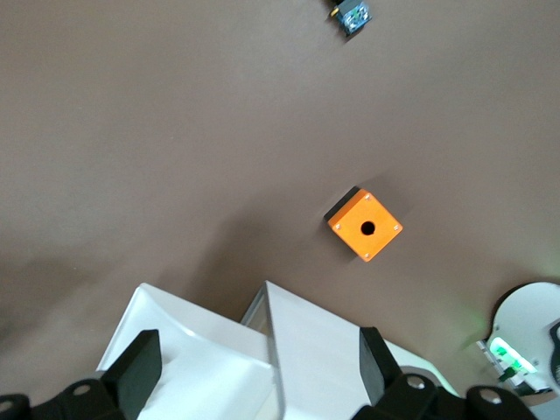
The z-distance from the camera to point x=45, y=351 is 55.4 centimeters.
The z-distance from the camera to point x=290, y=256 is 54.9 centimeters.
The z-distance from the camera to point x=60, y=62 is 45.4 centimeters.
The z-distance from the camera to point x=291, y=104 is 49.2 centimeters.
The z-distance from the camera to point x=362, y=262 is 56.2 centimeters.
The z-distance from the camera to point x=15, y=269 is 51.8 centimeters.
